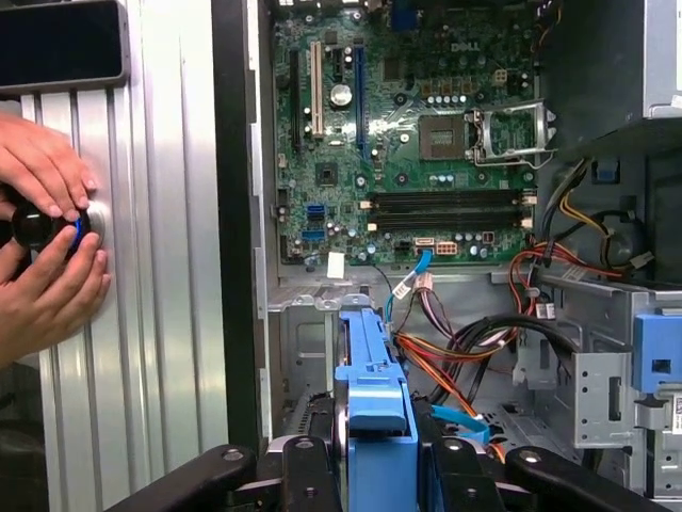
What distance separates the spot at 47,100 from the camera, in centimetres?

43.4

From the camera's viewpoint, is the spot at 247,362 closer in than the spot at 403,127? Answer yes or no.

yes

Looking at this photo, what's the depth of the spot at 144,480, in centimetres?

44.9

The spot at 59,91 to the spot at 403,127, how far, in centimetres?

35.6

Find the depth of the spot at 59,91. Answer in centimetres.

43.1

